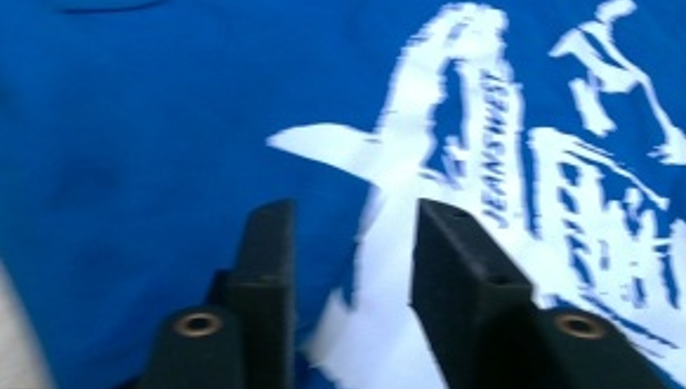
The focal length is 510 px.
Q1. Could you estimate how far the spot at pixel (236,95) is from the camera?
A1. 6.2 inches

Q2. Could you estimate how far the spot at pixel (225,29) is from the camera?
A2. 6.5 inches

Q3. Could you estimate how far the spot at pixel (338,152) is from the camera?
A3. 6.2 inches

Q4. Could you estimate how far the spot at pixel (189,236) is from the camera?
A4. 5.4 inches

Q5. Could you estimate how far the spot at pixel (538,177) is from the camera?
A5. 6.9 inches

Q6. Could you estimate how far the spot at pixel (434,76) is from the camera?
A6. 7.1 inches

